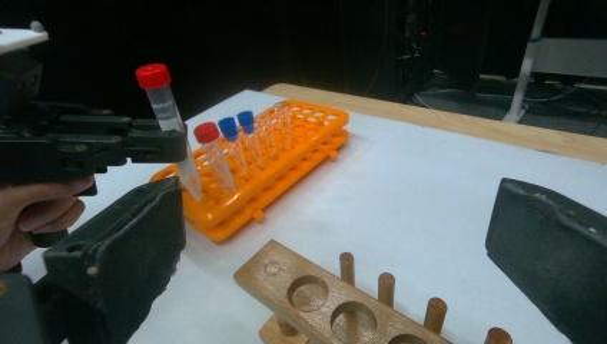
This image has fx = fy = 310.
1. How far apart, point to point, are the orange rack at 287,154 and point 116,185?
Around 26.6 cm
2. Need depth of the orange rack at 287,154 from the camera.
Around 36.2 cm
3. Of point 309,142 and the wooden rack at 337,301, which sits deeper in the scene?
Point 309,142
